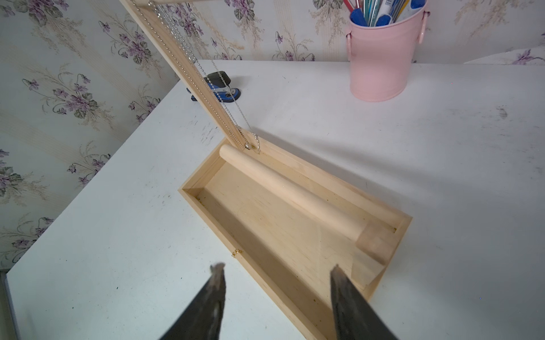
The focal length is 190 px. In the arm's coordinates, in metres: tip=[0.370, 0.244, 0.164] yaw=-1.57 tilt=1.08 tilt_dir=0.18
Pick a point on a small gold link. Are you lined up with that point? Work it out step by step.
Small gold link: at (236, 252)
Where the gripper would land if it went straight down: (317, 293)
Gap right in the picture ≈ -0.091 m
Gap up in the picture ≈ 0.039 m
Picture right, in the arm's axes = (cos(yaw), sin(yaw)) = (cos(-1.57), sin(-1.57)) = (0.001, -1.000)
Picture up, in the arm's axes = (-sin(yaw), cos(yaw)) = (1.000, 0.001)
Move = gap right × picture right + gap up × picture up = -0.091 × (0.001, -1.000) + 0.039 × (1.000, 0.001) = (0.039, 0.091) m
New position = tip + move = (0.370, 0.244) + (0.039, 0.091) = (0.409, 0.335) m
Distance to move = √(0.039² + 0.091²) = 0.099 m
Lined up (within 0.02 m)? 0.099 ≥ 0.02, so no
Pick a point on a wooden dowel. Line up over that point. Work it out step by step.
Wooden dowel: at (294, 191)
Where the gripper would land if it went straight down: (317, 293)
Gap right in the picture ≈ 0.009 m (measured in the arm's xy plane; from this camera angle, the point appears left of the landing spot)
Gap up in the picture ≈ 0.048 m
Picture right, in the arm's axes = (cos(yaw), sin(yaw)) = (cos(-1.57), sin(-1.57)) = (0.001, -1.000)
Picture up, in the arm's axes = (-sin(yaw), cos(yaw)) = (1.000, 0.001)
Move = gap right × picture right + gap up × picture up = 0.009 × (0.001, -1.000) + 0.048 × (1.000, 0.001) = (0.048, -0.009) m
New position = tip + move = (0.370, 0.244) + (0.048, -0.009) = (0.418, 0.235) m
Distance to move = √(0.048² + (-0.009)²) = 0.049 m
Lined up already (within 0.02 m)? 0.049 ≥ 0.02, so no
